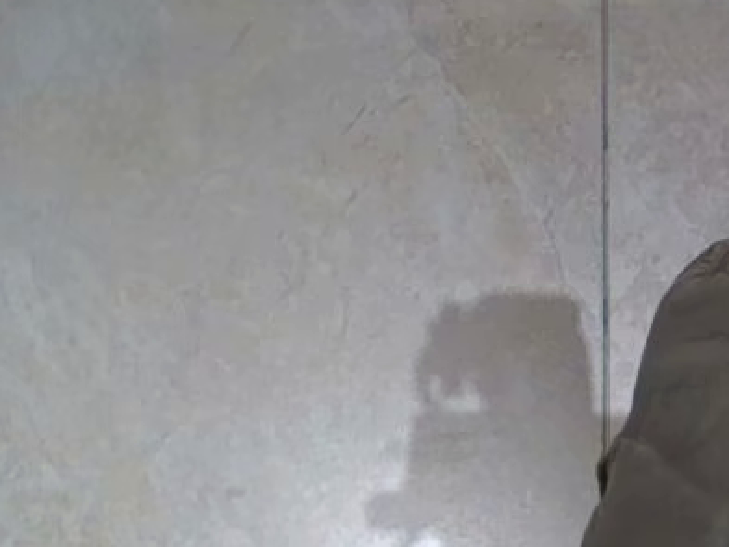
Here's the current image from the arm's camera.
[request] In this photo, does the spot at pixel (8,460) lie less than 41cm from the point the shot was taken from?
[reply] no
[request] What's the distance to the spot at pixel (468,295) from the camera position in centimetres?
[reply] about 64.9cm
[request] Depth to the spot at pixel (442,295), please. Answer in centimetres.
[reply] about 65.2cm
